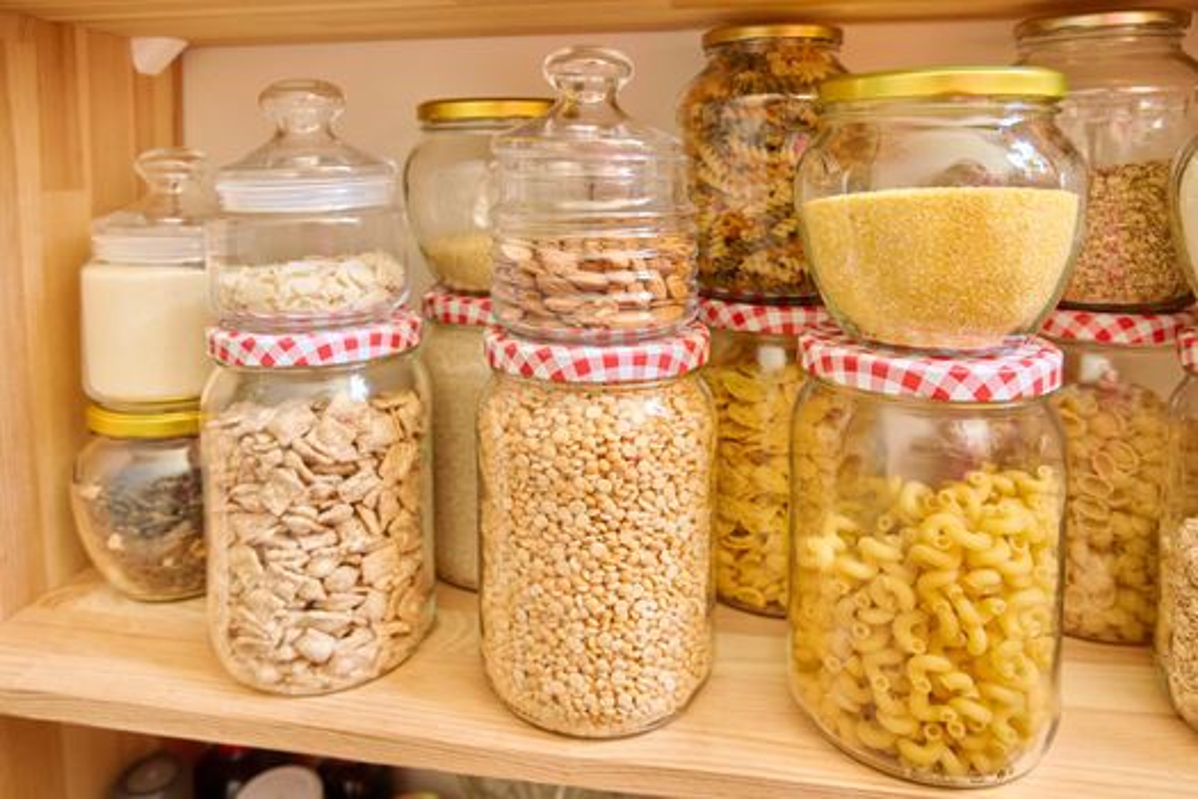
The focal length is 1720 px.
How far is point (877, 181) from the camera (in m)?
0.707
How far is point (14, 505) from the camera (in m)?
0.863
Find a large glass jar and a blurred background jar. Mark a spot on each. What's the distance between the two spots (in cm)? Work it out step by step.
Large glass jar: at (927, 560), depth ~ 69.0 cm
Blurred background jar: at (1123, 144), depth ~ 78.3 cm
Difference in the image plane ~ 21.0 cm
Depth difference = 78.3 - 69.0 = 9.3 cm
Total distance = sqrt(difference in the image plane**2 + depth difference**2) = sqrt(21.0**2 + 9.3**2) = 23.0 cm
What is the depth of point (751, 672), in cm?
79.8
